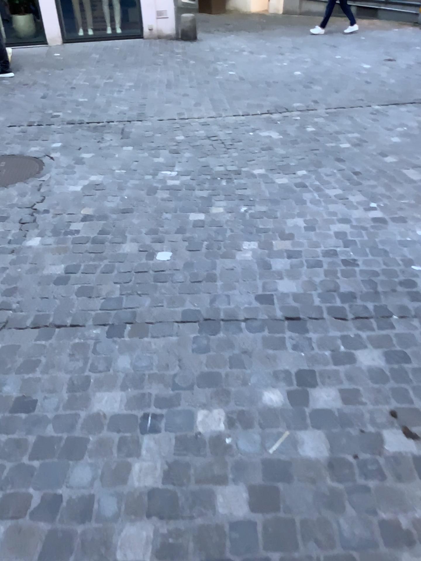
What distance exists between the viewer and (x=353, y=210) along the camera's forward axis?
2975 millimetres

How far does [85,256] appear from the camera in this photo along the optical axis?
2.59 metres

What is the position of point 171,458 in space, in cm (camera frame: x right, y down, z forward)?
(-12, 58, 147)

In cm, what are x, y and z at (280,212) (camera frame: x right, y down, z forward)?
(46, -40, 298)

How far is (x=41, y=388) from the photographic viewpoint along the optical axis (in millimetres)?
1749

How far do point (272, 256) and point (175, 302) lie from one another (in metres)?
0.64

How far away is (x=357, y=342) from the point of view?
75.4 inches

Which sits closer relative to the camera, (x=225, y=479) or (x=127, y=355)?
(x=225, y=479)

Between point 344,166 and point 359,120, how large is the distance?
138 cm

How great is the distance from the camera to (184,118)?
5.00 metres

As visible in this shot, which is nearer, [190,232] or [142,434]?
[142,434]

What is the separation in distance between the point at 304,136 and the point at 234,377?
10.4 ft

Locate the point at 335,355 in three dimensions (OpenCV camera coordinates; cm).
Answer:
(50, 32, 186)

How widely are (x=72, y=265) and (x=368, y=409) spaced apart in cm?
166

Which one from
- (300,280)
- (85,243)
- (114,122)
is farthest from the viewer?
(114,122)

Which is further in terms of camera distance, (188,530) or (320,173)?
(320,173)

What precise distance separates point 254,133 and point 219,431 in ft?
11.4

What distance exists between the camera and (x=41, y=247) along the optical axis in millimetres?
2705

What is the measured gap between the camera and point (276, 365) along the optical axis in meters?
1.82

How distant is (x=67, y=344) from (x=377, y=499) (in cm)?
130

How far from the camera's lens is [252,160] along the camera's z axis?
3.84m

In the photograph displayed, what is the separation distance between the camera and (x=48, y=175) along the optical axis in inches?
144

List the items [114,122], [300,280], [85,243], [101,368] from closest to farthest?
[101,368] → [300,280] → [85,243] → [114,122]
